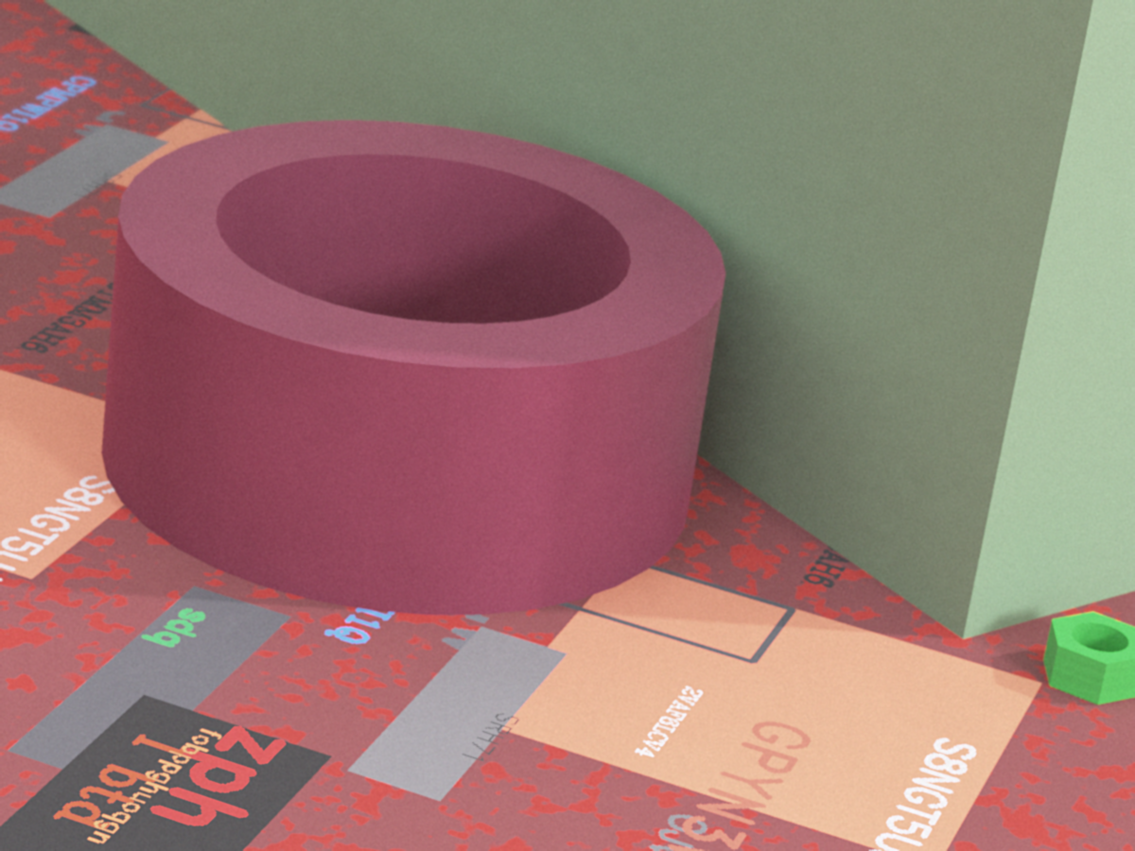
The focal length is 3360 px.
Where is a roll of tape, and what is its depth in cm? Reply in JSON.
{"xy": [398, 410], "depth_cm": 56.7}
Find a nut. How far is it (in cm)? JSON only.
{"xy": [1091, 657], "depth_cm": 58.3}
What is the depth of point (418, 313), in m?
0.66
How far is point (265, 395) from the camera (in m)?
0.57
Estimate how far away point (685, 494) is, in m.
0.62
